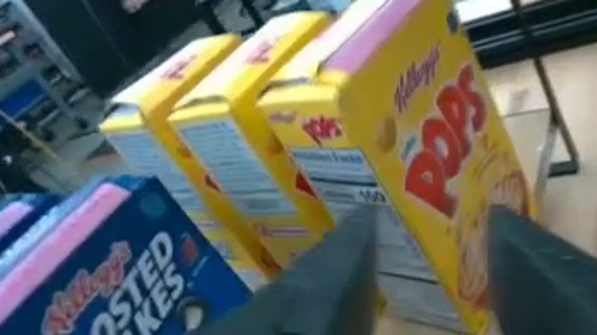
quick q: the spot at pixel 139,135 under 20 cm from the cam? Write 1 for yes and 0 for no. 0
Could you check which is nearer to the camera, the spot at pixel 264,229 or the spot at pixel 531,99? spot at pixel 264,229
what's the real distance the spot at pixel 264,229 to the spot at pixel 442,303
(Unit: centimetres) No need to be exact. 8
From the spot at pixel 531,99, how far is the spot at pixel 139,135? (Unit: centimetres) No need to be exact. 29
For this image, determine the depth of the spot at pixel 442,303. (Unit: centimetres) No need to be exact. 21
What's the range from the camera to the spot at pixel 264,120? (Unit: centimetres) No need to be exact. 21
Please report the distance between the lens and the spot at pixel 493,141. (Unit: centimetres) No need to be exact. 22
